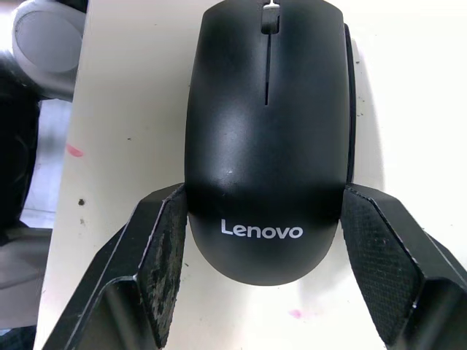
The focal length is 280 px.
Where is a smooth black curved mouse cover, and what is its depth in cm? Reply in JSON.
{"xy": [266, 147], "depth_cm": 9.3}
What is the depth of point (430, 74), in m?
0.12
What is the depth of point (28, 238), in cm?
27.3
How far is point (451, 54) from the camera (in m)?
0.12
